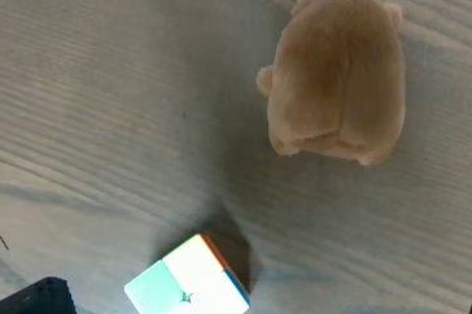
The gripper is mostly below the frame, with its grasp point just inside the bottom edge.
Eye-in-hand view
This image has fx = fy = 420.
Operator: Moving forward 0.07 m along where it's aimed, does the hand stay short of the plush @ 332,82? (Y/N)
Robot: Y.
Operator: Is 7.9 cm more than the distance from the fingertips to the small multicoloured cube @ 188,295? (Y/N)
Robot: N.
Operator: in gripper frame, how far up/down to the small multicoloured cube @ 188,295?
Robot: 0.095 m down.
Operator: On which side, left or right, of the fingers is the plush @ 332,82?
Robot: Right.
